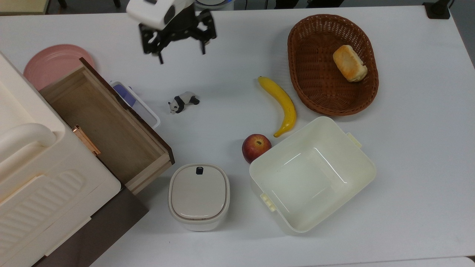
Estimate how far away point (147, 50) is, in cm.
64.8
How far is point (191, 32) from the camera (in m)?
0.635
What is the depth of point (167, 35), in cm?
62.7
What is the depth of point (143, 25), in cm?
61.1
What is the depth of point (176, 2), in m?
0.514
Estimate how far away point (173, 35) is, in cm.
62.4
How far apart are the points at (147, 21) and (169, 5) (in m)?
0.042
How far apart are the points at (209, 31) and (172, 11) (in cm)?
16.3
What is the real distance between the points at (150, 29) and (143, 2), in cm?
10.7
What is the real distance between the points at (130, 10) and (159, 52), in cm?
15.8
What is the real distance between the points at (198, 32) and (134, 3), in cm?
17.0
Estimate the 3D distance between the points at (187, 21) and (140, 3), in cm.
9.9
